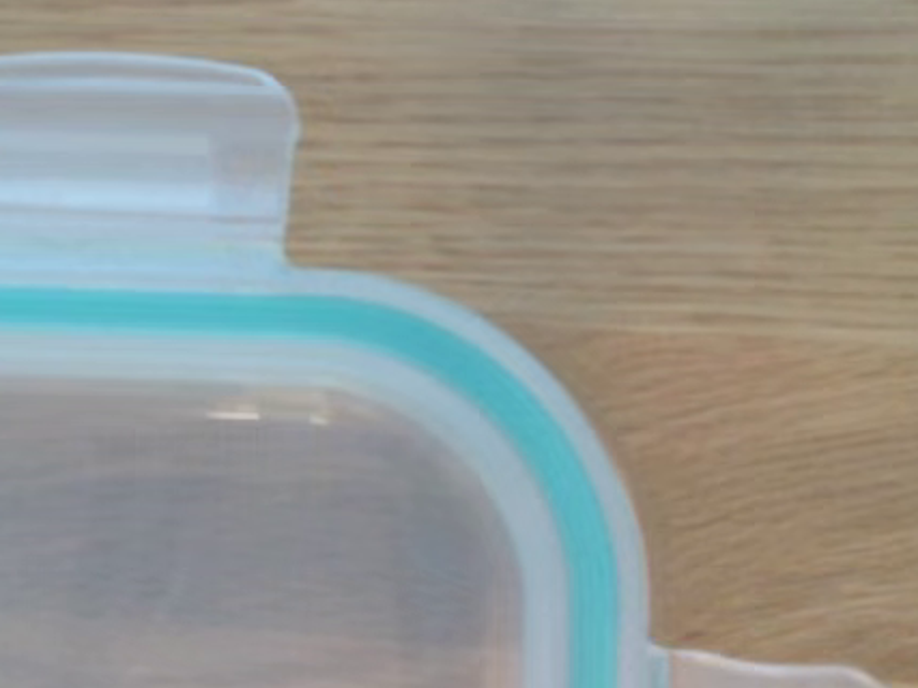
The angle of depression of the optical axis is 82 degrees.
